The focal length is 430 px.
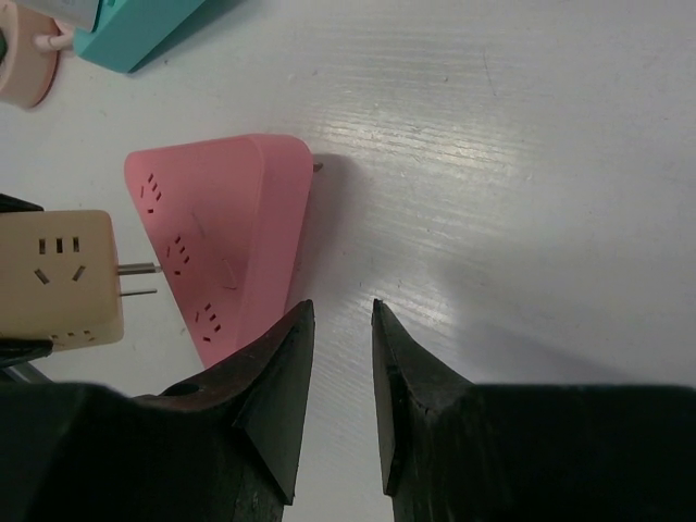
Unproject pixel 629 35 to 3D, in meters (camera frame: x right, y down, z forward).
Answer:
(0.100, -0.083, 0.156)

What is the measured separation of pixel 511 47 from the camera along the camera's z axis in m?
0.176

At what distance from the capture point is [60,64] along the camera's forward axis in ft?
1.125

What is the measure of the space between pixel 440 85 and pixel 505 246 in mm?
78

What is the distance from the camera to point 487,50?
0.181 metres

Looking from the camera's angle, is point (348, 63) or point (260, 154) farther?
point (348, 63)

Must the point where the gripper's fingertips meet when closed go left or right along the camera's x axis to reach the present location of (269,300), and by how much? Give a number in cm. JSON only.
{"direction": "left", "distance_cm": 3.9}

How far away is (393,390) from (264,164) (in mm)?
130

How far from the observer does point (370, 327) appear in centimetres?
21.5

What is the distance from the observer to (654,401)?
0.108 feet

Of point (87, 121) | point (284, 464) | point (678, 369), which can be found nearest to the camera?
point (284, 464)

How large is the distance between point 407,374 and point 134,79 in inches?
12.17

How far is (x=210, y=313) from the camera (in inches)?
8.85

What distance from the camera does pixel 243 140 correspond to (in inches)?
7.37

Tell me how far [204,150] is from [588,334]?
18.8cm

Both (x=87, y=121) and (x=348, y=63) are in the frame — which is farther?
(x=87, y=121)

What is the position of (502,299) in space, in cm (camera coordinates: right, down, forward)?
(6.3, 1.7, 18.3)

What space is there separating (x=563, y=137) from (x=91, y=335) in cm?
22.6

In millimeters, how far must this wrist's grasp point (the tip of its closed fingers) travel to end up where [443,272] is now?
65

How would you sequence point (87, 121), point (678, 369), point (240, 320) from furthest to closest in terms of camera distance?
1. point (87, 121)
2. point (240, 320)
3. point (678, 369)

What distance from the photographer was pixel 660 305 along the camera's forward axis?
6.11 inches

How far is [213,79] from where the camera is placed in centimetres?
26.0

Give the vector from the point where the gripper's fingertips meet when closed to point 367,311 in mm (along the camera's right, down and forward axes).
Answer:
(10, 8, 67)

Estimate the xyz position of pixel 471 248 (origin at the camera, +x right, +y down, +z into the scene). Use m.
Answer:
(0.050, -0.005, 0.188)

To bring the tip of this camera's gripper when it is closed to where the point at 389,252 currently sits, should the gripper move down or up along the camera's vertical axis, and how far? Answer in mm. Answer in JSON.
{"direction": "up", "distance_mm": 21}

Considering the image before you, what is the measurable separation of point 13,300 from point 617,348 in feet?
0.795

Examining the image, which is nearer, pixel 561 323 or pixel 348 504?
pixel 561 323
